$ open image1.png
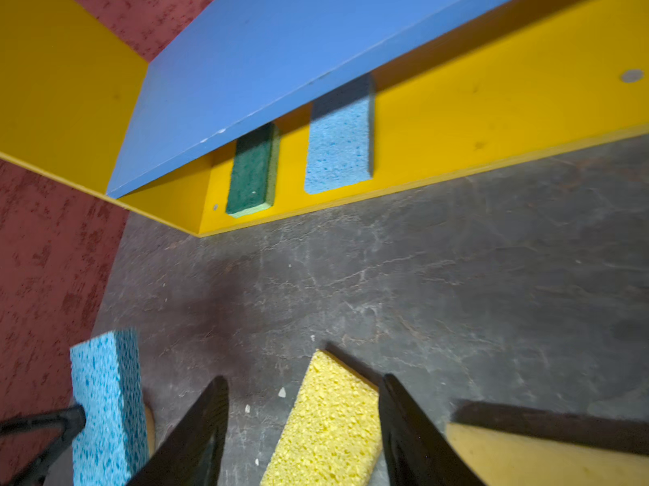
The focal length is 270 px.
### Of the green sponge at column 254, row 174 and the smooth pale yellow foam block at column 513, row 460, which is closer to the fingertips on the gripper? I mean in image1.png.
smooth pale yellow foam block

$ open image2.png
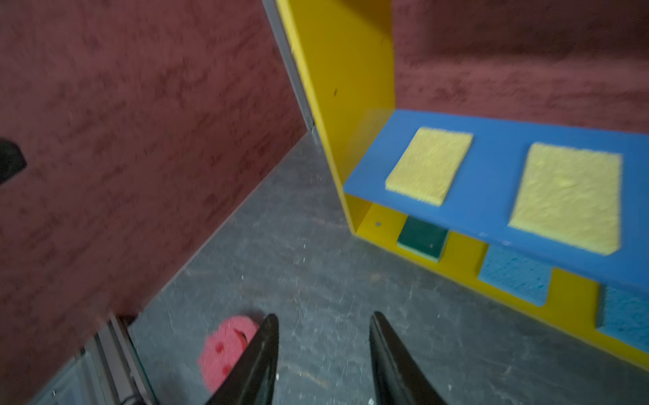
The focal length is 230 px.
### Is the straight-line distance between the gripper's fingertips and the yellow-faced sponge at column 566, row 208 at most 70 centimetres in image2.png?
yes

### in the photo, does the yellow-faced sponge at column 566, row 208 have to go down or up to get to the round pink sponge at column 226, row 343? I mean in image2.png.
down

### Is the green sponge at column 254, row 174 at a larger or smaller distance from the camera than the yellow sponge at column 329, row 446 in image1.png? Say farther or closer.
farther

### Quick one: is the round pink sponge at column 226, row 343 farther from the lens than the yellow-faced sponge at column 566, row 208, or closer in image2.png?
farther

